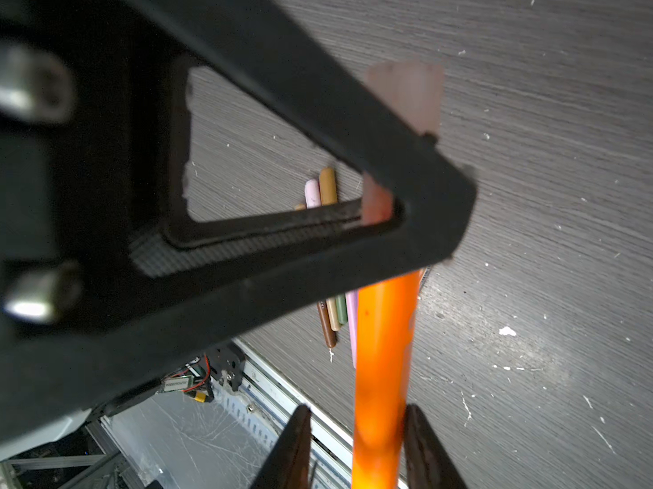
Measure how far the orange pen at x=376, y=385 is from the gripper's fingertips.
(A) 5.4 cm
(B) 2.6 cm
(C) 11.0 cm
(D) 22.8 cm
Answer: B
